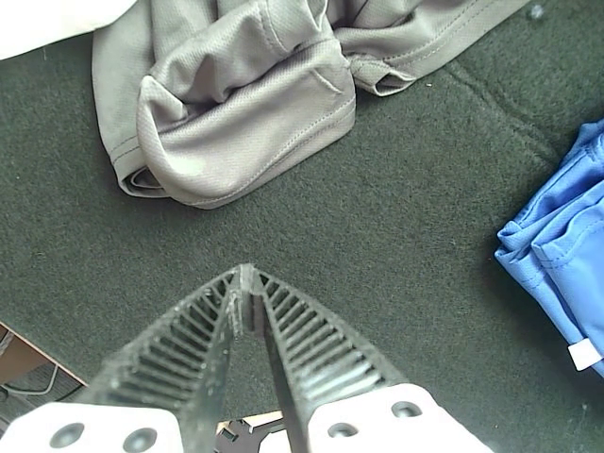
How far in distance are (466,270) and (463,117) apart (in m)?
0.086

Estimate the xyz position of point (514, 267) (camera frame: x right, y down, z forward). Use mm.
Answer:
(123, 25, 236)

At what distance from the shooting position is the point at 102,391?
0.082 meters

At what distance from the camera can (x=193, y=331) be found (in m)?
0.104

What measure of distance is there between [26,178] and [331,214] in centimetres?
18.1

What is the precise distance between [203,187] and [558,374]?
0.759 feet

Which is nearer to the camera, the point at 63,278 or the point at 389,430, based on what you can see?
the point at 389,430

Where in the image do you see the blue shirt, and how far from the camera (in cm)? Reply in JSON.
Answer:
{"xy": [566, 274], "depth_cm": 23.0}

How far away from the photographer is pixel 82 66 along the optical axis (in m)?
0.237

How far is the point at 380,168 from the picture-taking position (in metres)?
0.245

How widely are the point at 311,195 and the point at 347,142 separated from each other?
0.119 ft

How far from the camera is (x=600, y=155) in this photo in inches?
8.44

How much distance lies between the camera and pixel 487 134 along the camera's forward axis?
0.233 meters

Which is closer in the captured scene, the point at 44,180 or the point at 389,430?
the point at 389,430

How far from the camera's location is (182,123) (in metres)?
0.197

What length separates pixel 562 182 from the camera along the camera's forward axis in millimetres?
225

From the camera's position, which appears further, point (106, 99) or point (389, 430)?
point (106, 99)

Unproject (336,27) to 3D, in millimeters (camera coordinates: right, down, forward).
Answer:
(23, -99, 220)

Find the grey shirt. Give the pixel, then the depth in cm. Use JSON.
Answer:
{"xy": [235, 105], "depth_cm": 20.0}
